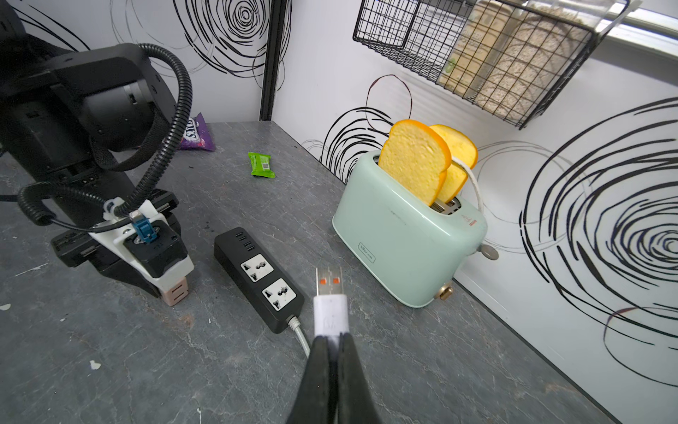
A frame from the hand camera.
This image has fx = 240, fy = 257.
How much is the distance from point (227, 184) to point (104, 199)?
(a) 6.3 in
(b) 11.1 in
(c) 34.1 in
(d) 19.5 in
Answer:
b
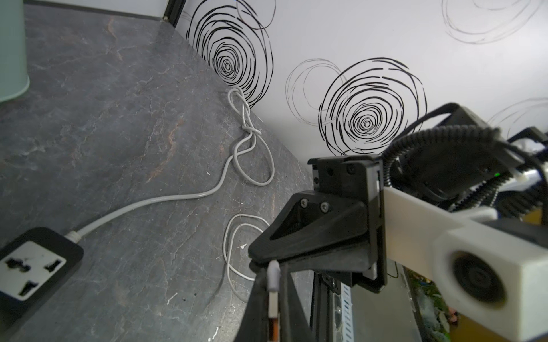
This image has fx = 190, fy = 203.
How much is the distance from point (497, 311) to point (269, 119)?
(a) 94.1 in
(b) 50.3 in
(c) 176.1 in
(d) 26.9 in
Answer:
d
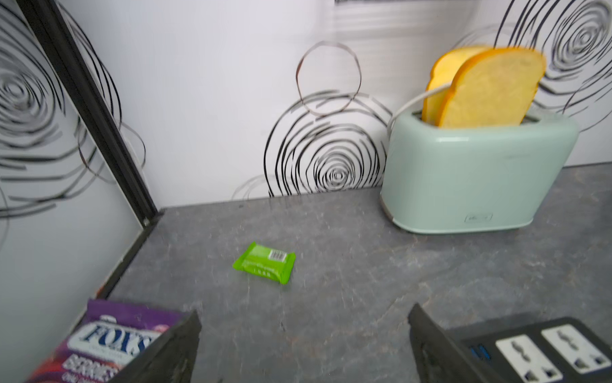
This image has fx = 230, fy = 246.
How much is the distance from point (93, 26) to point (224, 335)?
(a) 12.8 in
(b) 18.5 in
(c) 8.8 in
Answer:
b
